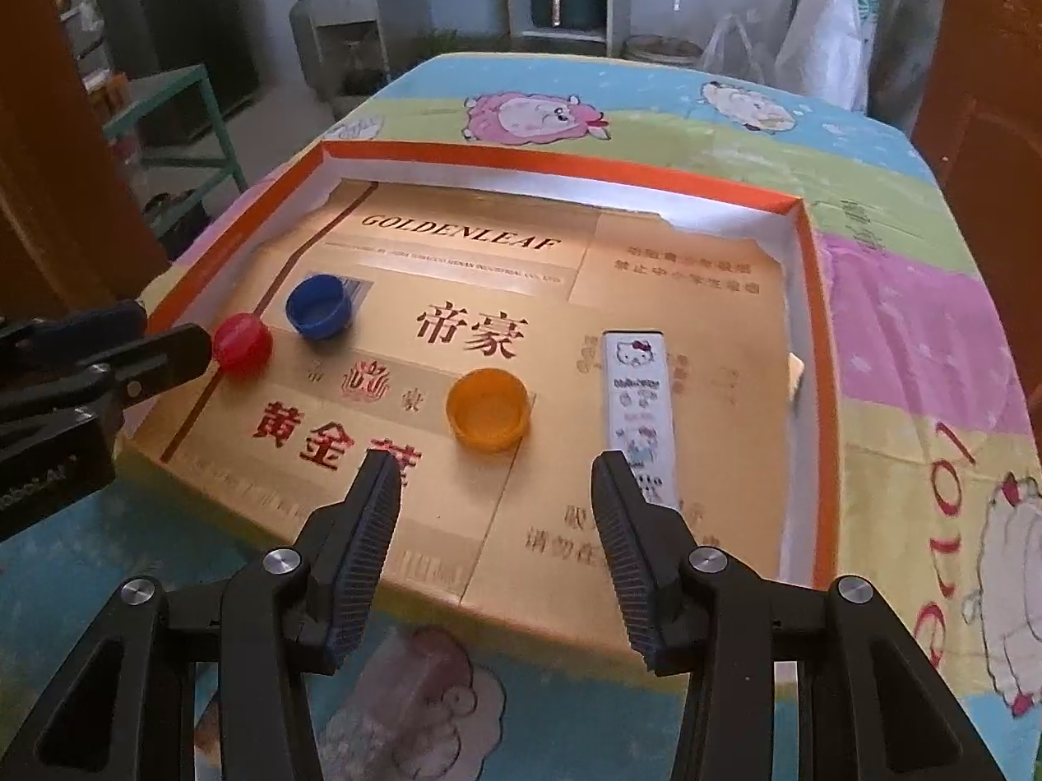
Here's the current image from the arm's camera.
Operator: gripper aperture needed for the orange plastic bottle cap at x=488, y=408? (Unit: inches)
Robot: 1.2
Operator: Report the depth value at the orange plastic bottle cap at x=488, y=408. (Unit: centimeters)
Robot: 18.9
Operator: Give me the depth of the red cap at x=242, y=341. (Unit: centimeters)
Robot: 21.4
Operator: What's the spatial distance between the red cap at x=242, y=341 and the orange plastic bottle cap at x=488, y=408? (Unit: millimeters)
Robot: 120
